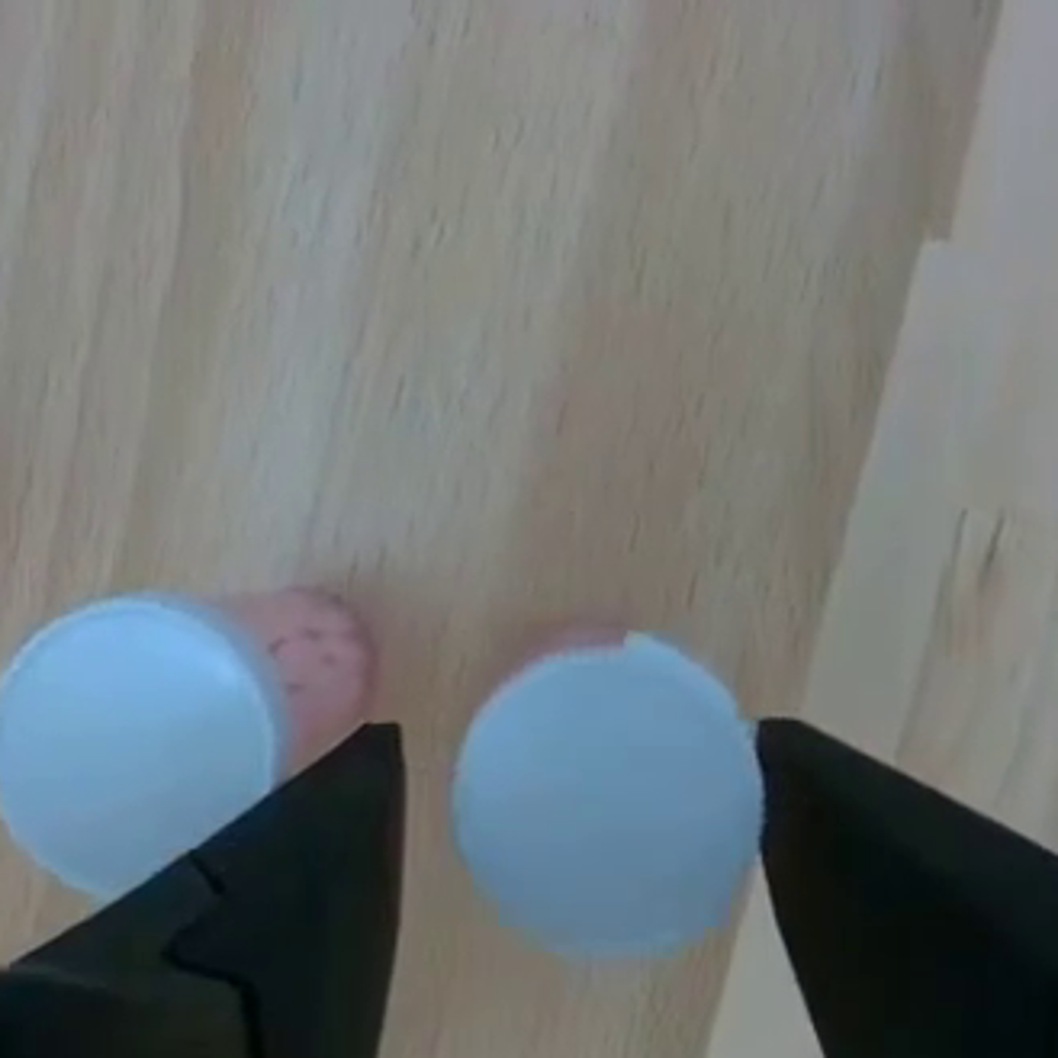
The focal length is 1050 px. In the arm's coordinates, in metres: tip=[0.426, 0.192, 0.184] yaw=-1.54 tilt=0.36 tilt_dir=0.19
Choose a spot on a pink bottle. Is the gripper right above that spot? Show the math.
Pink bottle: at (609, 802)
Going straight down, the gripper lands at: (579, 770)
Gap right in the picture: about 0.002 m
Gap up in the picture: about 0.001 m
Picture right, in the arm's axes = (cos(yaw), sin(yaw)) = (cos(-1.54), sin(-1.54)) = (0.031, -1.000)
Picture up, in the arm's axes = (-sin(yaw), cos(yaw)) = (1.000, 0.031)
Move = gap right * picture right + gap up * picture up = 0.002 * (0.031, -1.000) + 0.001 * (1.000, 0.031) = (0.001, -0.002) m
Goal = tip + move = (0.426, 0.192) + (0.001, -0.002) = (0.427, 0.190) m
Length of the move = sqrt(0.001^2 + (-0.002)^2) = 0.002 m
Lined up (within 0.02 m)? 0.002 < 0.02, so yes
